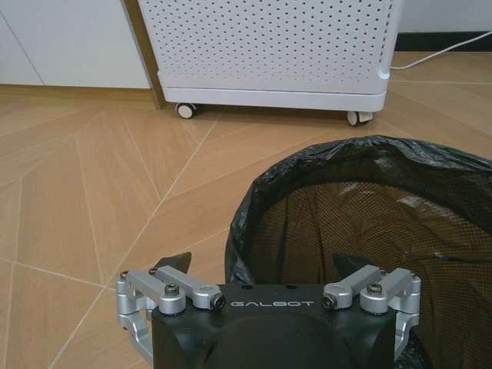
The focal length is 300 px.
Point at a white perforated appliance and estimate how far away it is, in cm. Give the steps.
Location: (308, 54)
Endpoints: (157, 62), (390, 62)
Span in the image = 390 − 157 = 233 px
Physical span ≈ 54.1 cm
Depth = focal length × physical span / span in the image = 300 × 54.1 / 233 = 69.7 cm
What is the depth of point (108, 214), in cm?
61.7
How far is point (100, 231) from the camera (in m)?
0.584
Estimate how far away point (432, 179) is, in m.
0.268
